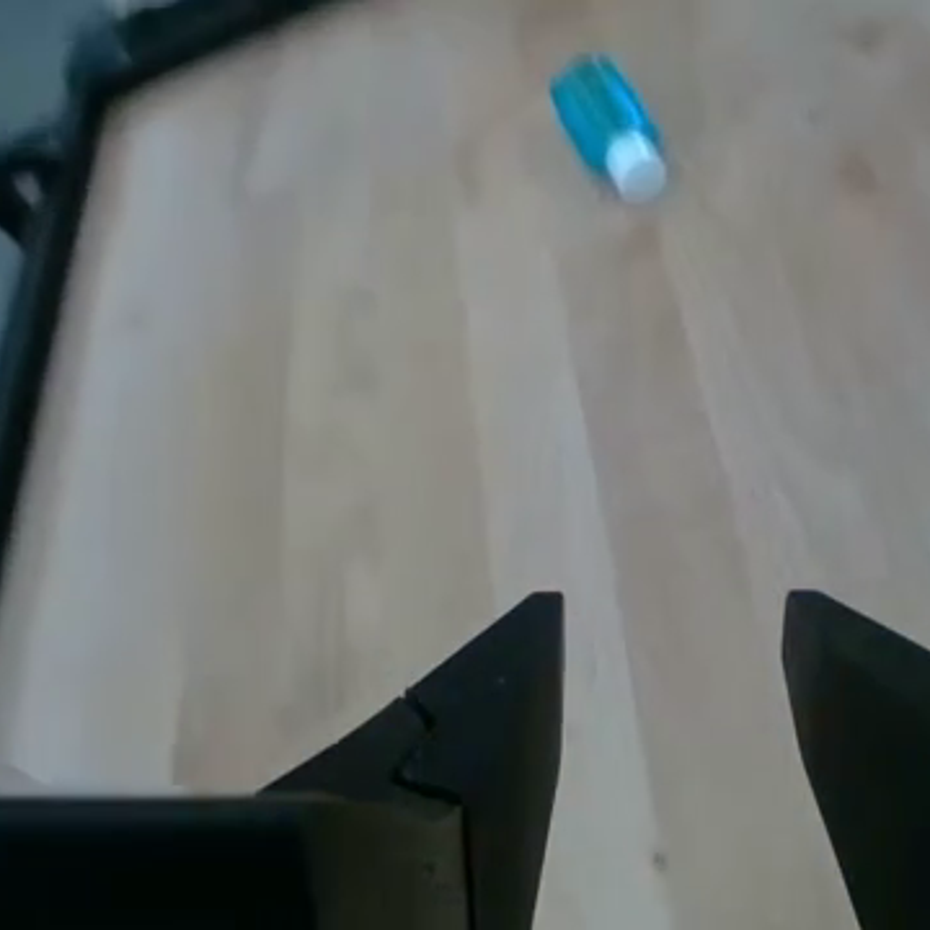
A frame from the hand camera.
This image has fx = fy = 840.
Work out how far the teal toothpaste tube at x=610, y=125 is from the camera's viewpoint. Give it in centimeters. 37.9 cm.
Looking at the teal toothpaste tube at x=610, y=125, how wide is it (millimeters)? 37 mm.
